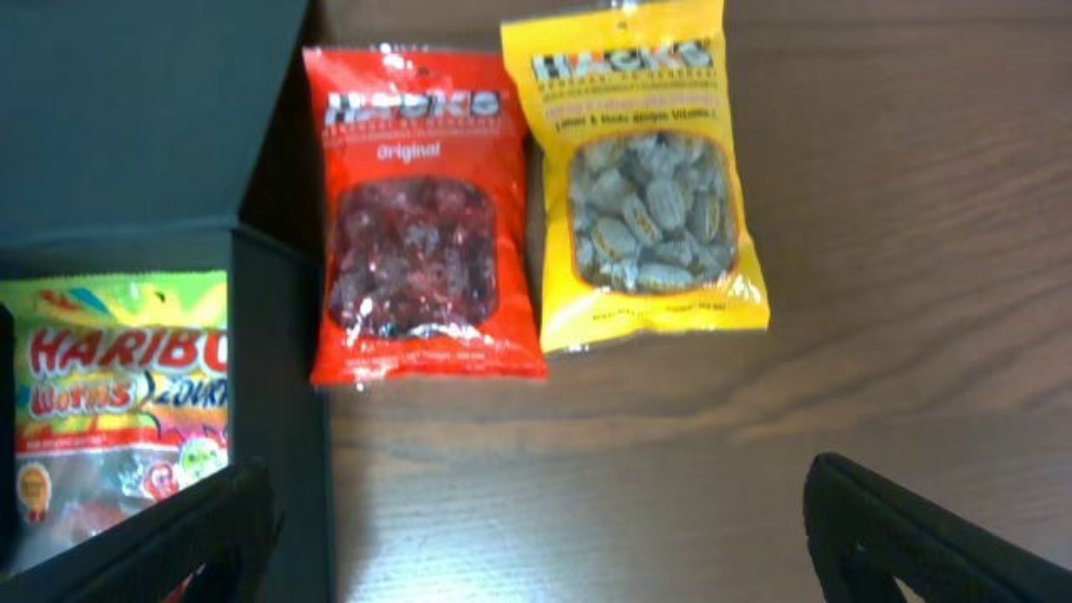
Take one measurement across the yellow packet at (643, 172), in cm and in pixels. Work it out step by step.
Real size ≈ 9.0 cm
Opposite edges: (544, 185), (734, 161)
Apparent size = √((734 - 544)² + (185 - 161)²) = 192 px
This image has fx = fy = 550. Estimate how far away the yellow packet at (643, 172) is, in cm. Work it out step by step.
Depth = focal length × real size / apparent size = 550 × 9.0 / 192 = 25.8 cm
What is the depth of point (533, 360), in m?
0.254
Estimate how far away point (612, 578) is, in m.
0.260
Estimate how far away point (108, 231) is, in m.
0.204
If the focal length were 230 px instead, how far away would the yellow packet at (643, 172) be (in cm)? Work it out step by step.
Depth = focal length × real size / apparent size = 230 × 9.0 / 192 = 10.8 cm
